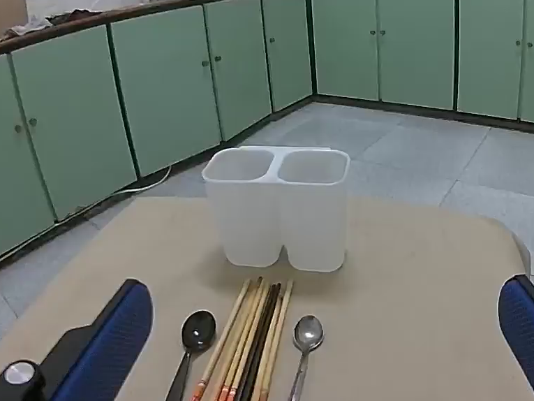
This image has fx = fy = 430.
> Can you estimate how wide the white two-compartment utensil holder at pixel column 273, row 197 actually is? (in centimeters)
14.7 cm
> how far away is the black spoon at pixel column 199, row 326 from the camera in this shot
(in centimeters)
38.1 cm
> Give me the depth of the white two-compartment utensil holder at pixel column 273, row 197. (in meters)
0.436 m
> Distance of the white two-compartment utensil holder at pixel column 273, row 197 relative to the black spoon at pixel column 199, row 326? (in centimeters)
15.1 cm
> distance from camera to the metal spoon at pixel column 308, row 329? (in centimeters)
38.9 cm
